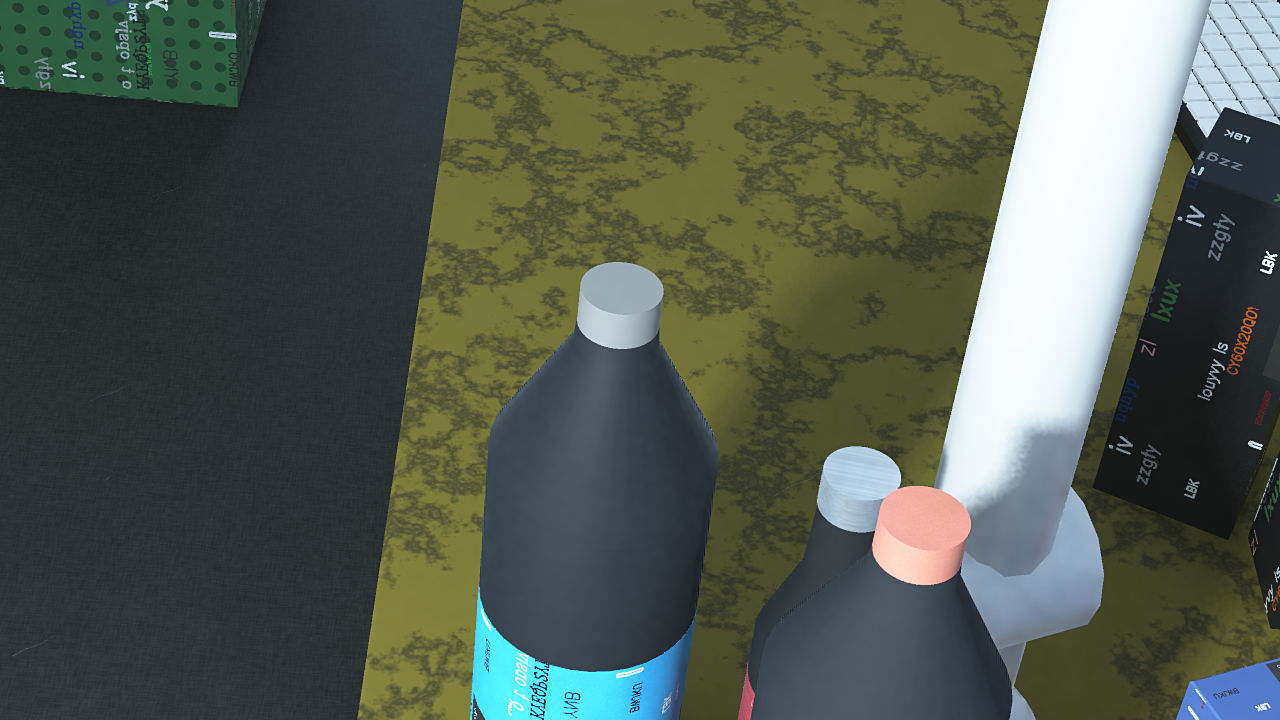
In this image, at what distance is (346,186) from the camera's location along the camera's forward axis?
239.8 cm

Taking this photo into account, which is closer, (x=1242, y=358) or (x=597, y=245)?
(x=1242, y=358)

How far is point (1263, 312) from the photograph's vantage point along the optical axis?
3.708 feet

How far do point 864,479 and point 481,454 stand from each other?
1.210 ft

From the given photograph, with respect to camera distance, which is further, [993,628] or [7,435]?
[7,435]

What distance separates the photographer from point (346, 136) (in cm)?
246.4

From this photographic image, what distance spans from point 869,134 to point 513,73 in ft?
0.753

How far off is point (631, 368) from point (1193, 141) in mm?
741

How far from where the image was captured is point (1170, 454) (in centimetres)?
120.4

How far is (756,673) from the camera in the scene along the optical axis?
950 millimetres

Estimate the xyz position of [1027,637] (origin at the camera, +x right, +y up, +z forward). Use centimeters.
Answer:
(16.4, -11.7, 98.4)

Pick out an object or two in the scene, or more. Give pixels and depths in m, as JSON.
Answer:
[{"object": "box", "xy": [1207, 341], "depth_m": 1.154}]

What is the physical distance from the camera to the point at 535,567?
87.6 cm

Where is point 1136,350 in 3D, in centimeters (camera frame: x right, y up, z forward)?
(25.0, 0.5, 117.7)

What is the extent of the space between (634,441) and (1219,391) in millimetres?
433

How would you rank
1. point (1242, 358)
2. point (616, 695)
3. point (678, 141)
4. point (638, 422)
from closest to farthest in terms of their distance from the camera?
point (638, 422) → point (616, 695) → point (1242, 358) → point (678, 141)

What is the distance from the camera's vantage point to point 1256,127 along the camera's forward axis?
1.142m

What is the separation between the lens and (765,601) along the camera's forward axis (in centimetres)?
115.6
